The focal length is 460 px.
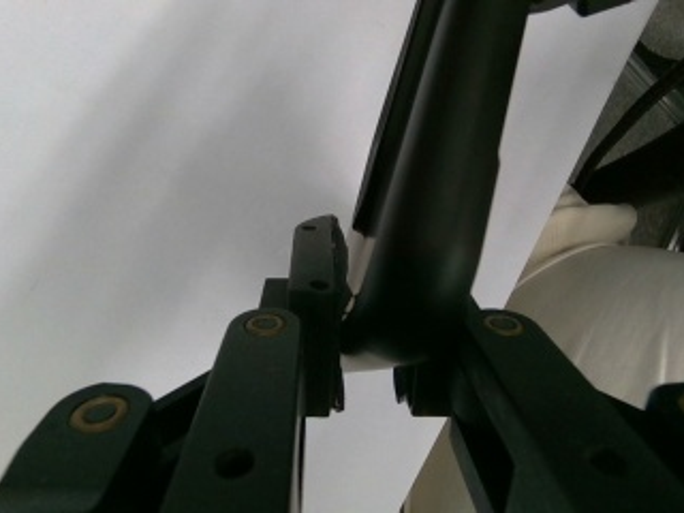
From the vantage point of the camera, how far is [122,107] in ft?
0.630

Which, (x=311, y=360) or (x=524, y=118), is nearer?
(x=311, y=360)

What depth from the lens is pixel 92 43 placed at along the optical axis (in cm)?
18.8

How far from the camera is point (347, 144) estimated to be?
0.228m

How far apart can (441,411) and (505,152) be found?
0.210 meters

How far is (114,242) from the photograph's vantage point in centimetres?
19.0

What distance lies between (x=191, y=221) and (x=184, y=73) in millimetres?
65

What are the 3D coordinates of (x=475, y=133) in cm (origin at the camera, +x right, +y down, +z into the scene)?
(1.9, -1.7, 6.6)

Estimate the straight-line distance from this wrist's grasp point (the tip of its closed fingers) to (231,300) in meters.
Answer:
0.110

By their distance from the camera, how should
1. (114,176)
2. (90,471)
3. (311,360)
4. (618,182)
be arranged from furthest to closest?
(618,182)
(114,176)
(311,360)
(90,471)

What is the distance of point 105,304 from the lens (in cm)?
18.8

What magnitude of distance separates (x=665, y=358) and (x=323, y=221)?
9.66 inches

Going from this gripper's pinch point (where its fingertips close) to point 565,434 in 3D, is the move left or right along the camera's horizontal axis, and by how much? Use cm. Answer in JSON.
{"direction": "right", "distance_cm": 1.8}

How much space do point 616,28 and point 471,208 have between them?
307 millimetres

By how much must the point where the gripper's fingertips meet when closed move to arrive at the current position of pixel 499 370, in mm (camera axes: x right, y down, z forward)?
(14, 9, -49)

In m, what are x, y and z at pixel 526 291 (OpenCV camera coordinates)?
(0.133, 0.025, 0.338)

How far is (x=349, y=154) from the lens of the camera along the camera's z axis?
228 mm

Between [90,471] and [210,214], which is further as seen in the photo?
[210,214]

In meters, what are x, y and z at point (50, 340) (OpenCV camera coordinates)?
(-0.117, 0.034, 0.181)

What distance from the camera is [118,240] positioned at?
191mm

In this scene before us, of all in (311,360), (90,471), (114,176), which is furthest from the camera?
(114,176)

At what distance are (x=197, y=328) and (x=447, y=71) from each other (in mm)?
167

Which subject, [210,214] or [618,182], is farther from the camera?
[618,182]

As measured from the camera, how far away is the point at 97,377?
7.34 inches

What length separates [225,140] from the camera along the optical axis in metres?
0.207

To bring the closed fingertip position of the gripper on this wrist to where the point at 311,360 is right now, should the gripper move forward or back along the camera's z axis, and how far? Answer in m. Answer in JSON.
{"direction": "back", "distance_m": 0.029}

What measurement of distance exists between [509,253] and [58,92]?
0.233 m
